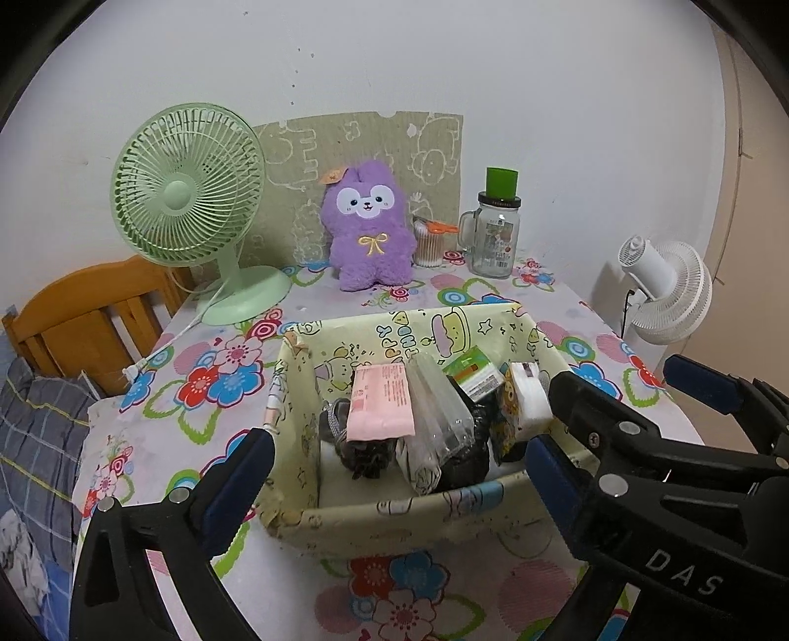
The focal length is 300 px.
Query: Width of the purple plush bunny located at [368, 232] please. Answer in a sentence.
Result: To fit around the purple plush bunny located at [368, 232], the fingers should spread 127 millimeters.
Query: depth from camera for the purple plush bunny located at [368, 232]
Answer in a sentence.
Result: Along the camera's viewing axis, the purple plush bunny located at [368, 232] is 432 millimeters out.
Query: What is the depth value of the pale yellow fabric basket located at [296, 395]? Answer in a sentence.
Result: Seen from the camera, the pale yellow fabric basket located at [296, 395] lies at a depth of 202 millimeters.
